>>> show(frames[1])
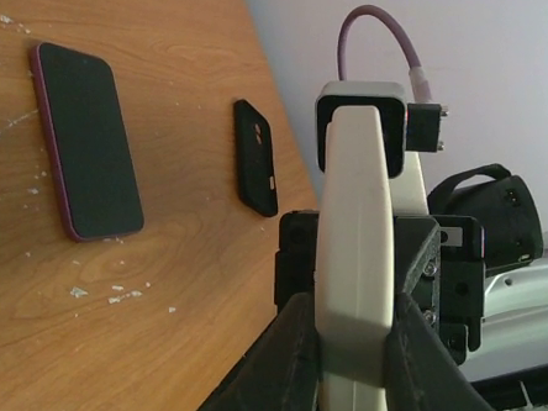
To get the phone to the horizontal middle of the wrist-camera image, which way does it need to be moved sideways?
Right.

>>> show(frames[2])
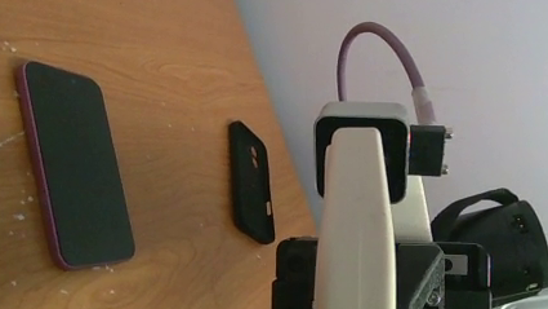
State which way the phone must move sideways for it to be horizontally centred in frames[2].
Right.

